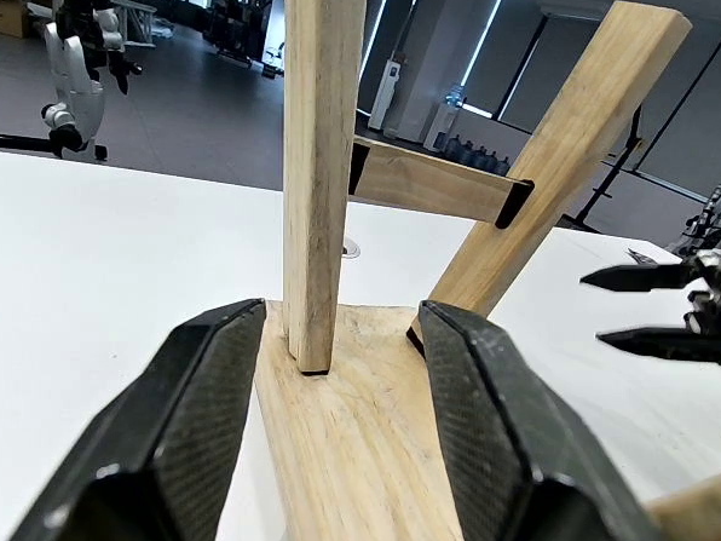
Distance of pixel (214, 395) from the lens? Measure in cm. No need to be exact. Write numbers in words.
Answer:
Seven centimetres.
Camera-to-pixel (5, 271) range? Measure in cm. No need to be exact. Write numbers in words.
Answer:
Twenty-two centimetres.
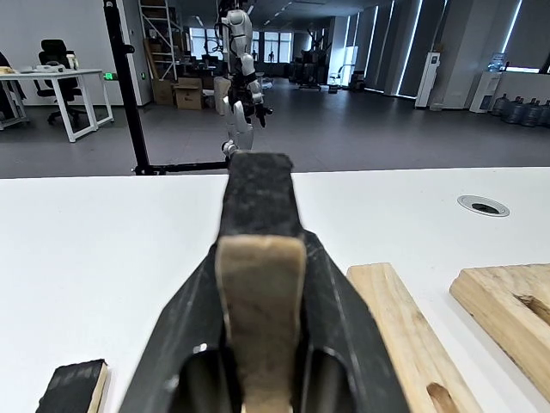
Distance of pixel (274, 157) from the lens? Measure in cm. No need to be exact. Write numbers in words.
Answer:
Eight centimetres.
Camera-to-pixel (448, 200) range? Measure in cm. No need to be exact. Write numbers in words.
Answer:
Thirty-one centimetres.
